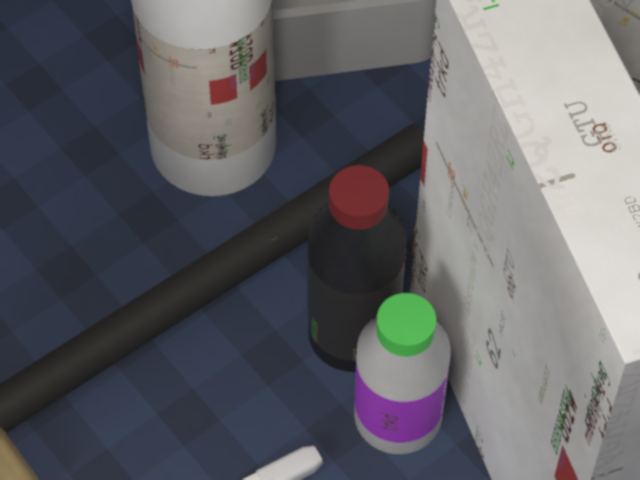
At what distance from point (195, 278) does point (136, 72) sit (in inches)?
6.54

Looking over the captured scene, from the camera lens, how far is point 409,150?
47.01 inches

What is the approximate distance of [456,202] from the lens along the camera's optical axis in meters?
1.007

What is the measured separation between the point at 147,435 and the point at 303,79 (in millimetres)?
254

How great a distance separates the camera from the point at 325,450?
112.4 cm

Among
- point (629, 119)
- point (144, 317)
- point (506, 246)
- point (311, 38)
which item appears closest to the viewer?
point (629, 119)

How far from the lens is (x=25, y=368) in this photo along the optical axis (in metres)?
1.126

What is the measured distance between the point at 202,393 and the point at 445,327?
0.468 ft

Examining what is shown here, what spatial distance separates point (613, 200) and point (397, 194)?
359mm

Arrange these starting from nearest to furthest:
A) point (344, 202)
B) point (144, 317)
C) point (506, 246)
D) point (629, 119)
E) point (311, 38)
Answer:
point (629, 119)
point (506, 246)
point (344, 202)
point (144, 317)
point (311, 38)

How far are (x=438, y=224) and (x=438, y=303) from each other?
70 millimetres

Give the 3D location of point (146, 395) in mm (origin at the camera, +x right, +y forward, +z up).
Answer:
(-97, 1141, -87)

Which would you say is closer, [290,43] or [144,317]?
[144,317]

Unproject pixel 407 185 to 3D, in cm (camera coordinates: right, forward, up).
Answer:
(5.2, 121.0, 3.2)

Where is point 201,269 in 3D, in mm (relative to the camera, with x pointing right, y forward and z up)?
(-67, 1152, -17)

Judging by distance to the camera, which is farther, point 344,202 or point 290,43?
point 290,43

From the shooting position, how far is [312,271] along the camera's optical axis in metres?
1.077

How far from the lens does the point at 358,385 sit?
3.565ft

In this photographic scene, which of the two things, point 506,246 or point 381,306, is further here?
point 381,306

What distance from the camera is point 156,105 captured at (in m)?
1.145

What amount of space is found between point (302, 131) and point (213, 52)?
160 mm

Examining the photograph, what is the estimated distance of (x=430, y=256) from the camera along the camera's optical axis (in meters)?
1.098

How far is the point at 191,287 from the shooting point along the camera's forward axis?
3.764 feet
